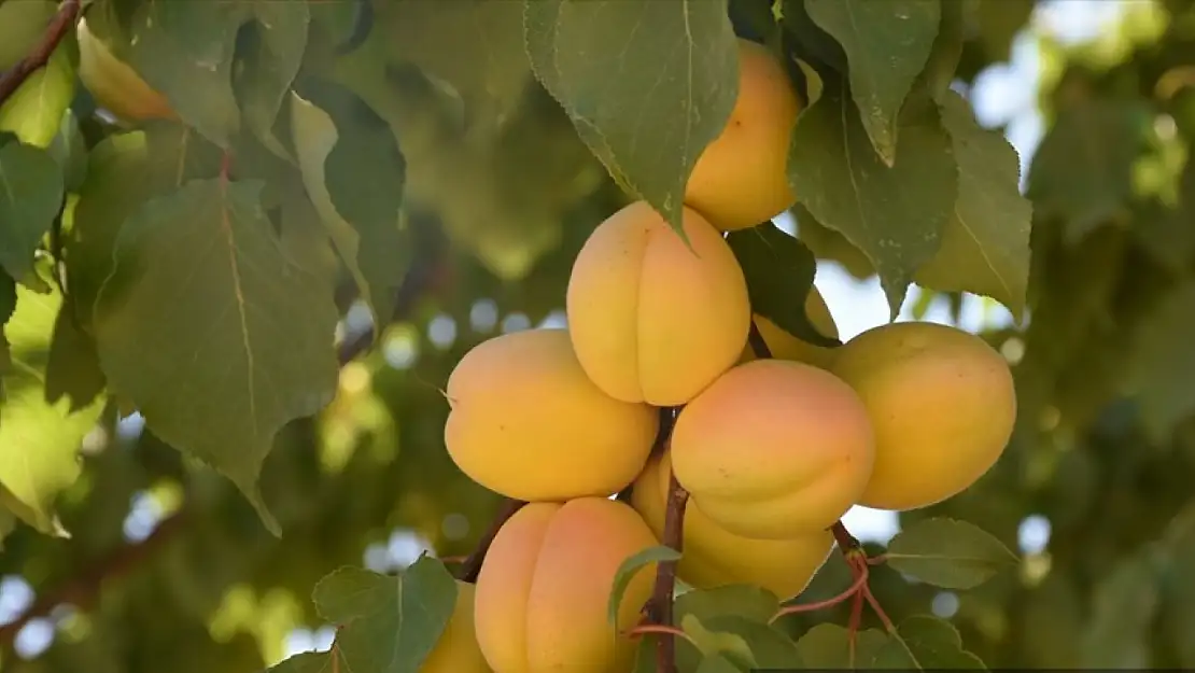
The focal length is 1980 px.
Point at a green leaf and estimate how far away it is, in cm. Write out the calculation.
Pixel: (215, 327)
Edges: (174, 192), (275, 533)
Apparent span = √((275 - 174)² + (533 - 192)²) = 356 px
True span ≈ 8.8 cm
Depth = focal length × true span / apparent span = 1980 × 8.8 / 356 = 48.9 cm
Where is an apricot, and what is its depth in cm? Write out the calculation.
Pixel: (540, 422)
Edges: (449, 381), (643, 463)
Apparent span = √((643 - 449)² + (463 - 381)²) = 211 px
True span ≈ 4.8 cm
Depth = focal length × true span / apparent span = 1980 × 4.8 / 211 = 45.0 cm
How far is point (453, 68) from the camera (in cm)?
54.9
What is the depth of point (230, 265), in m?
0.50
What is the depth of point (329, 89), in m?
0.54
